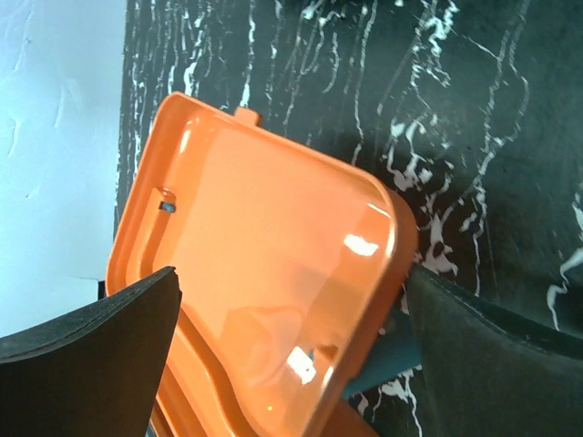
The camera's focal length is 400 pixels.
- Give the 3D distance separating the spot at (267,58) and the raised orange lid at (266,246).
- 19.3 centimeters.
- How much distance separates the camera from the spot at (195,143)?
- 27.7 centimeters.
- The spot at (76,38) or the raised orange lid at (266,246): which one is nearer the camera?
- The raised orange lid at (266,246).
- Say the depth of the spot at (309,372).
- 17.5 centimeters.
